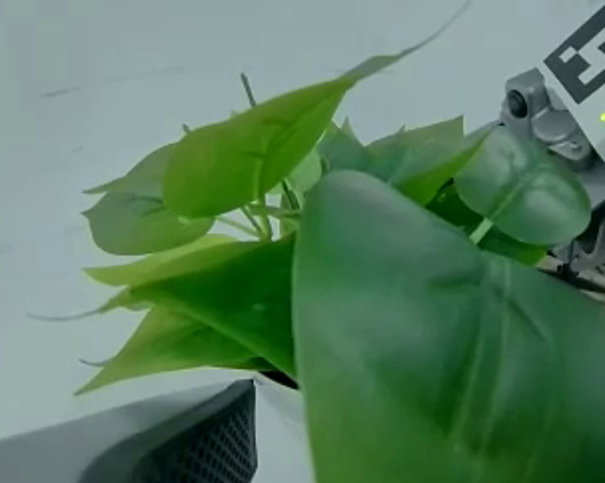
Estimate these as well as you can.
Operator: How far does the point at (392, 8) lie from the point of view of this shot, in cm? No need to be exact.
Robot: It's roughly 85 centimetres from the lens.
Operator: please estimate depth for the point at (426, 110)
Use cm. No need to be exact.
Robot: I'd estimate 106 centimetres.
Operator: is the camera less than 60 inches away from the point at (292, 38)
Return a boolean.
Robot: true
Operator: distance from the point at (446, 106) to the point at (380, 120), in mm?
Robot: It's about 389 millimetres.
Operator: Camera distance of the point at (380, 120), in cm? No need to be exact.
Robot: Roughly 97 centimetres.
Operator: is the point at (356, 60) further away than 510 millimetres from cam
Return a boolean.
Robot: true
